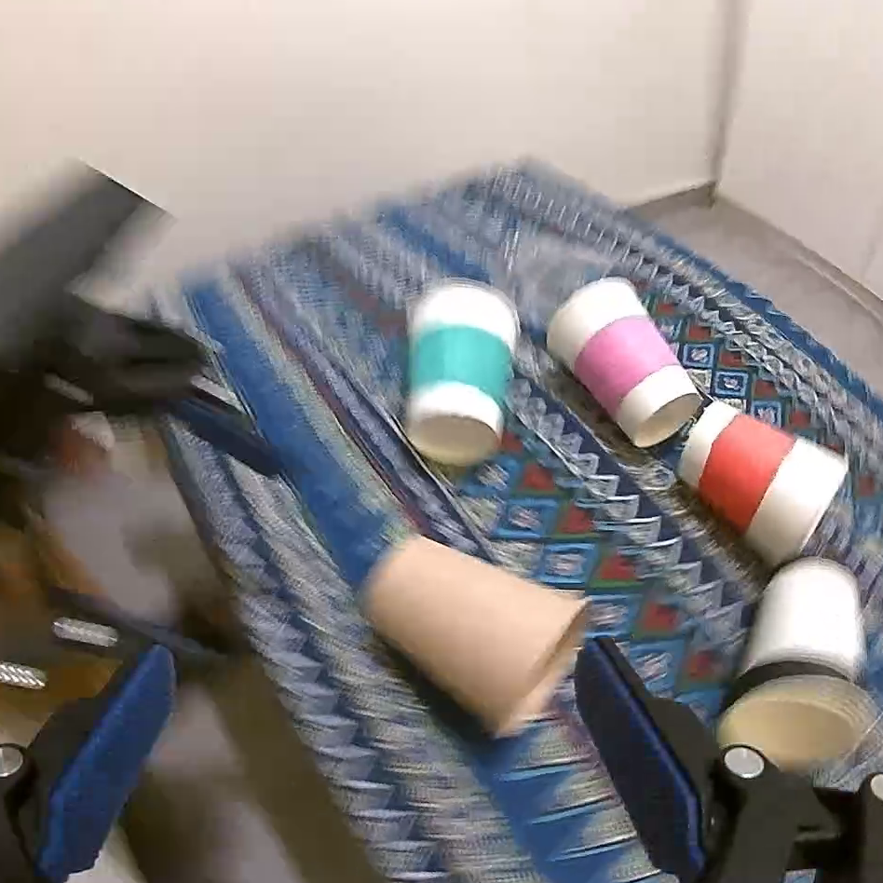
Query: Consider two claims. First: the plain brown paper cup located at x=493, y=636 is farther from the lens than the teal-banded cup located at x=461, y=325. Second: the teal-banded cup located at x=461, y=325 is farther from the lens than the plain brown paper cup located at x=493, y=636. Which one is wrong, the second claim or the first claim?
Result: the first claim
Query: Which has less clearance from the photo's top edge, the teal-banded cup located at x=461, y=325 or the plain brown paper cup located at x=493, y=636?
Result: the teal-banded cup
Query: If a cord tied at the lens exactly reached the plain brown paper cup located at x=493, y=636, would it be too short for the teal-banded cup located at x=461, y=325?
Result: yes
